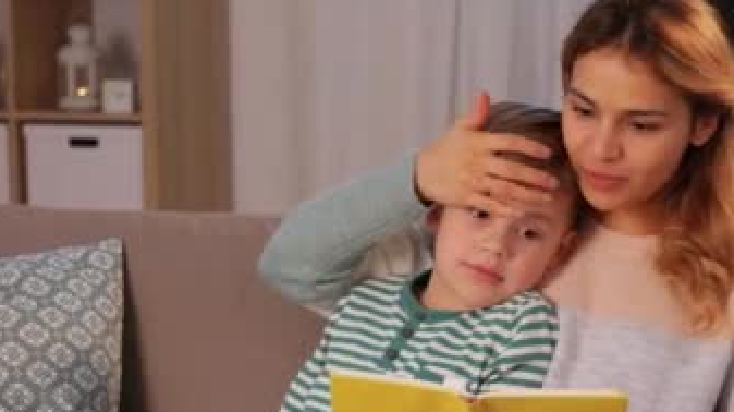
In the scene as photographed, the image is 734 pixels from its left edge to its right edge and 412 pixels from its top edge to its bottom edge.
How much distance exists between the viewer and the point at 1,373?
210 cm

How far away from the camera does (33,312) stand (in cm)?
215

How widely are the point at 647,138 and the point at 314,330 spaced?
531mm

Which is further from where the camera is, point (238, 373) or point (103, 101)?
point (103, 101)

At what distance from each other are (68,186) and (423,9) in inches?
34.2

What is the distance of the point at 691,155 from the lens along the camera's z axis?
1.89 m

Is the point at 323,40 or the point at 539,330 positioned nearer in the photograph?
the point at 539,330

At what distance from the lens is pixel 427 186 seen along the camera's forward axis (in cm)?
191

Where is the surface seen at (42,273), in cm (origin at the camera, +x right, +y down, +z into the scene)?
(-39, 8, 220)

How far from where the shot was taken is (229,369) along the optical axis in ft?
7.17

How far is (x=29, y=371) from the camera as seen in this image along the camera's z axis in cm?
211

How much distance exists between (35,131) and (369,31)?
0.76 m

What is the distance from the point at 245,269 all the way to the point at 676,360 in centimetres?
62

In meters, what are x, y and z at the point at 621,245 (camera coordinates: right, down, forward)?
(0.26, 0.04, 1.89)

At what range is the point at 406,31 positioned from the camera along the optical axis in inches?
152

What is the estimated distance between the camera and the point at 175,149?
401 cm

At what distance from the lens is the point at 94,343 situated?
7.08ft

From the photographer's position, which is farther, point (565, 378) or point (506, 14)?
point (506, 14)

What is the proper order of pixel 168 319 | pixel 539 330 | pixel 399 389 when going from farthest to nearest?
pixel 168 319, pixel 539 330, pixel 399 389

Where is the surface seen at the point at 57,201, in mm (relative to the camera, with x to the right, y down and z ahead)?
(-675, -9, 4035)

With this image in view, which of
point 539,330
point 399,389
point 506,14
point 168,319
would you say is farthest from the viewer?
point 506,14

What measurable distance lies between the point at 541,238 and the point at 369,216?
20 cm

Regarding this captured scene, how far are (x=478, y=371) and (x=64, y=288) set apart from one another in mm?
585
